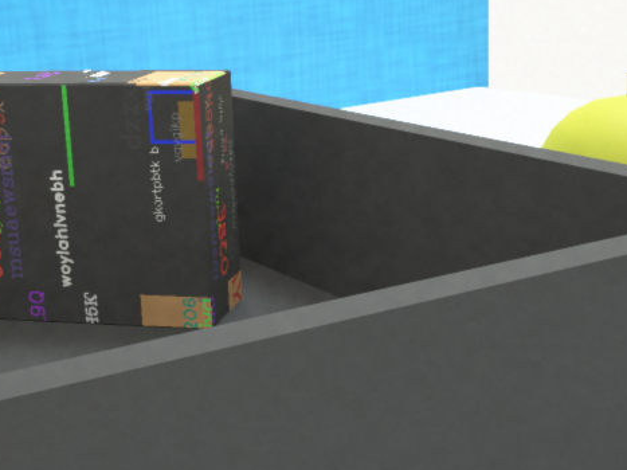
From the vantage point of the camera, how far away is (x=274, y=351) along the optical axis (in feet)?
0.777

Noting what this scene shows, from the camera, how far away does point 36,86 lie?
462 millimetres

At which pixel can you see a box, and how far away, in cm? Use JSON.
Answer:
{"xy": [11, 194], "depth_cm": 47.5}

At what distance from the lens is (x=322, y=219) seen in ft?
1.659

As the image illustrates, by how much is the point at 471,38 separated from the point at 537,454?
83.4 centimetres

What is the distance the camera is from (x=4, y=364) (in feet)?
1.445

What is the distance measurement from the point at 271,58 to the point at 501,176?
22.26 inches

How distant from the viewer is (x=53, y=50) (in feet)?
2.767

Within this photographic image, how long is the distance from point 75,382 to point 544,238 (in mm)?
214

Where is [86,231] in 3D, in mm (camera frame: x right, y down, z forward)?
(-84, -1, 471)

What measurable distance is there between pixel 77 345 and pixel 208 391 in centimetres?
23.6

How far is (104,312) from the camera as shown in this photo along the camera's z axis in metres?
0.478

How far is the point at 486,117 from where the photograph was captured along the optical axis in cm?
93.9

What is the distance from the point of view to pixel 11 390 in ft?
0.700

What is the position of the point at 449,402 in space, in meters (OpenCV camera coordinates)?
(0.028, 0.035, 0.263)
